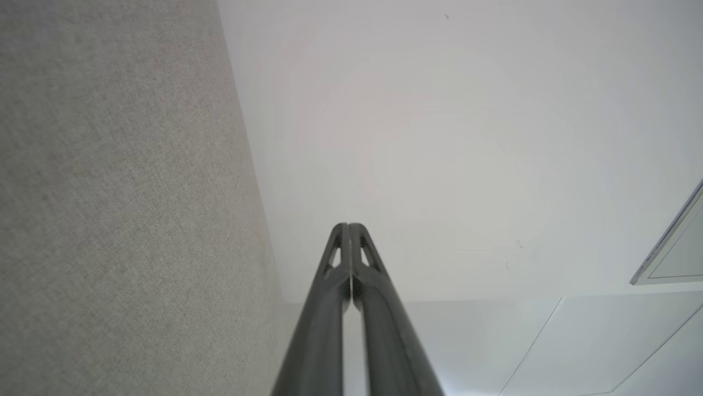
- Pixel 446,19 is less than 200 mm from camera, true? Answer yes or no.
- no
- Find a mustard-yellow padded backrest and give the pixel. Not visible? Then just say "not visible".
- not visible
